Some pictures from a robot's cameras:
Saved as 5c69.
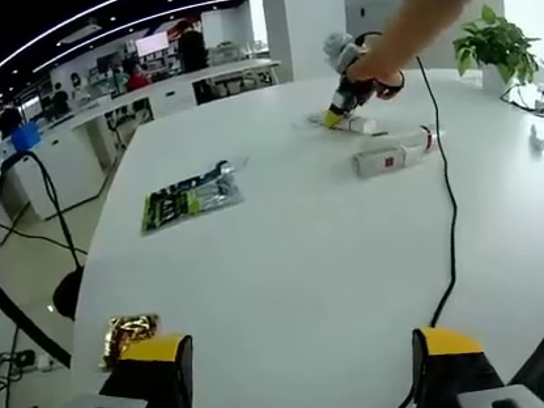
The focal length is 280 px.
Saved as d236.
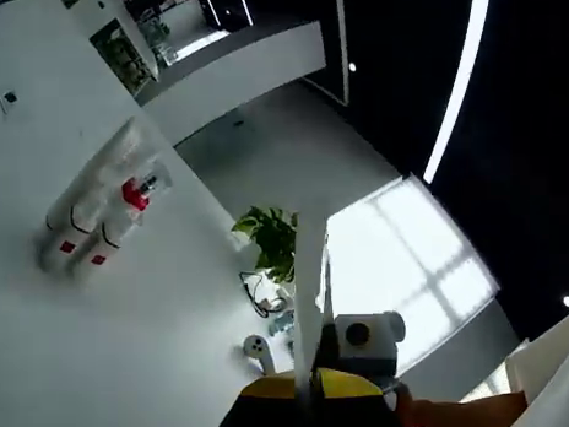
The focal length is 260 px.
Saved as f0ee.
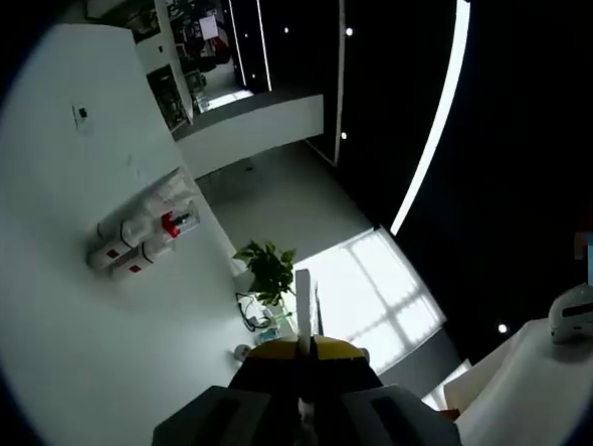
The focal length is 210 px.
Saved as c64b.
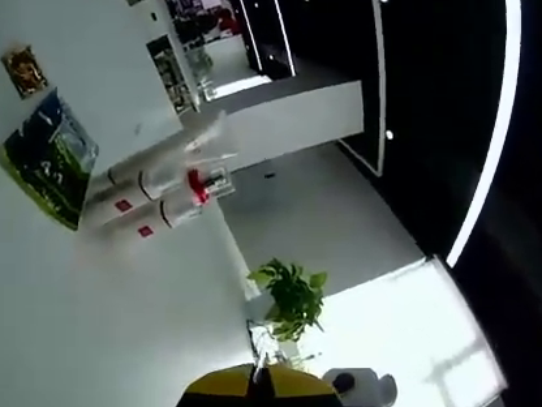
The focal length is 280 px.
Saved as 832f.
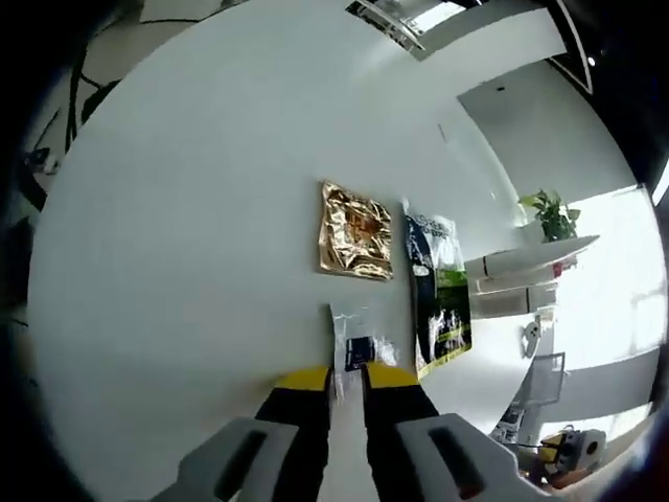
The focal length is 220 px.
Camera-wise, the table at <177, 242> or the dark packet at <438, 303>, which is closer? It looks like the table is nearer.
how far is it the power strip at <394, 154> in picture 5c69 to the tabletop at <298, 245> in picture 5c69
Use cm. Estimated: 21.5 centimeters.
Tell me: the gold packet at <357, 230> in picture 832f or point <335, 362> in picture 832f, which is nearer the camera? Point <335, 362> in picture 832f sits closer.
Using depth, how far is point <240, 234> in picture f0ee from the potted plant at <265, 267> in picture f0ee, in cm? Best guess: 189.4 centimeters.
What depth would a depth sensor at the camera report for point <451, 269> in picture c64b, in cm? About 243.9 centimeters.
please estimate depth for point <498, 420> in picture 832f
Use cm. The camera is 31.7 centimeters from point <498, 420> in picture 832f.
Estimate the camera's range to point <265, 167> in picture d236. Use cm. 309.7 centimeters from the camera.
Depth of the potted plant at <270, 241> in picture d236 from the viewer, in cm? I'd say 112.0 centimeters.
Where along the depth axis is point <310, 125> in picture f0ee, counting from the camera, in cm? 292.9 centimeters from the camera.
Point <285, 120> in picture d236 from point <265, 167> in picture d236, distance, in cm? Close to 79.7 centimeters.
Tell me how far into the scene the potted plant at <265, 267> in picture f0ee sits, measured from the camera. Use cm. Roughly 113.7 centimeters.
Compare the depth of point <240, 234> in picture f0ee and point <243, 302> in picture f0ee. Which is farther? Point <240, 234> in picture f0ee, I'd say.
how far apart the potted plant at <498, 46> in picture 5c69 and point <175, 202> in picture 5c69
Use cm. Just about 116.4 centimeters.
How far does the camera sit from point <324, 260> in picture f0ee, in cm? The depth is 272.7 centimeters.
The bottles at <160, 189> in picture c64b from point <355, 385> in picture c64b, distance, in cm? It's about 27.1 centimeters.
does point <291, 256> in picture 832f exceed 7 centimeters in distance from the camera yes
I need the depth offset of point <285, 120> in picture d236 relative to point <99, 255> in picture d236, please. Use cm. It's 315.0 centimeters deeper.
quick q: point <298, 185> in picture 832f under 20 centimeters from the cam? yes
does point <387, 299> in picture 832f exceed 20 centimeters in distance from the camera no
